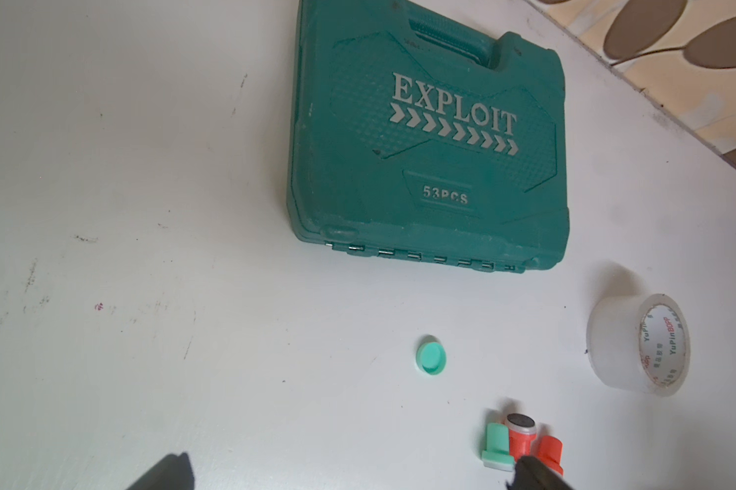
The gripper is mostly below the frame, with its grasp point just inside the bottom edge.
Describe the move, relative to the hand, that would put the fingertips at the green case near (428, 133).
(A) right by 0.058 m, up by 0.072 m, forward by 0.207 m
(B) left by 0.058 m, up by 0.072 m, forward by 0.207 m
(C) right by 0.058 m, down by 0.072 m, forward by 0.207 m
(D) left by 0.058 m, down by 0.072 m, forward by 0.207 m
(A) right by 0.058 m, up by 0.072 m, forward by 0.207 m
